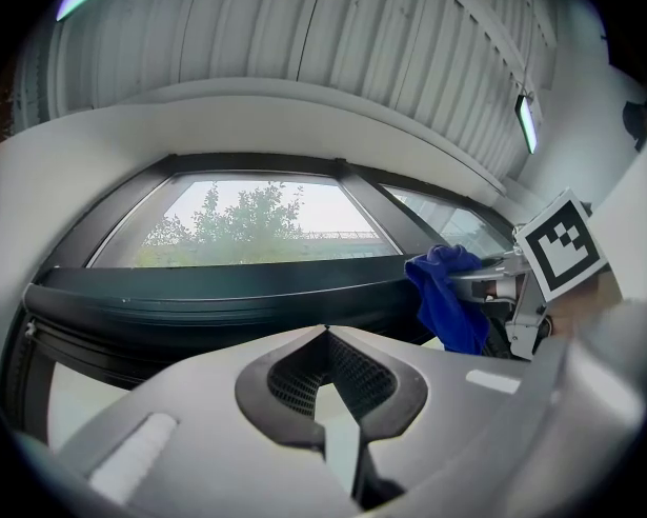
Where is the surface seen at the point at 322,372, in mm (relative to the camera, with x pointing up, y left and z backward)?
(-79, 1, -99)

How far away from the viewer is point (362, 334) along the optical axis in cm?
9.5

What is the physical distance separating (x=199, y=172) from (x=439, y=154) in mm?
1635

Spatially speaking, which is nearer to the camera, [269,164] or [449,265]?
[449,265]

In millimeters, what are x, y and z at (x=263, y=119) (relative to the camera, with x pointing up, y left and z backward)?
(675, 294, -590)

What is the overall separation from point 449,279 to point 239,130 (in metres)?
0.965

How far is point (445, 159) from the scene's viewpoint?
994 mm

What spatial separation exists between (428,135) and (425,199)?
497 millimetres

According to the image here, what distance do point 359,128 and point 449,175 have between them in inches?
40.29

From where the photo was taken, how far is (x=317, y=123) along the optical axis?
67.1 centimetres

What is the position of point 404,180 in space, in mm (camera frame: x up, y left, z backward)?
(577, -601, -1028)

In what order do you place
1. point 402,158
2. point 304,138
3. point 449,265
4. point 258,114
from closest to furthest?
point 449,265 → point 258,114 → point 304,138 → point 402,158

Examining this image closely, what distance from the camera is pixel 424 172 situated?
1041 millimetres

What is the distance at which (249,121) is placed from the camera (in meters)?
0.578

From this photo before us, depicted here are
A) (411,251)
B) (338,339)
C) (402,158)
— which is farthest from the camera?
(402,158)

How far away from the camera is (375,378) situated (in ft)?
0.227

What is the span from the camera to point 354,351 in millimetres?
82

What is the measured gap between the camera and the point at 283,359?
0.071 metres

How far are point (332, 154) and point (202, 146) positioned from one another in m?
0.707

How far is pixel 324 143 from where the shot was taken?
2.484ft

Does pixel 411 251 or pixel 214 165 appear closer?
pixel 411 251

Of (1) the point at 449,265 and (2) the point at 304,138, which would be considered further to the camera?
(2) the point at 304,138

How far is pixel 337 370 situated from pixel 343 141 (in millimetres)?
1004
